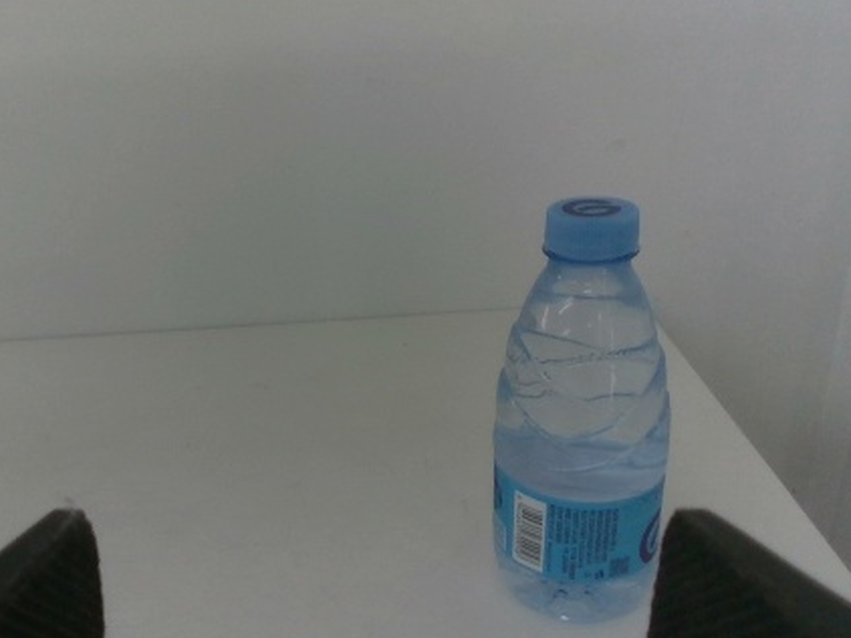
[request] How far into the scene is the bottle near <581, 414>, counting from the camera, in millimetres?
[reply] 334 millimetres
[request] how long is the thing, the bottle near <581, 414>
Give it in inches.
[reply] 6.5 inches
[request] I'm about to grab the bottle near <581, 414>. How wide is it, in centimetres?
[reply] 6.2 centimetres
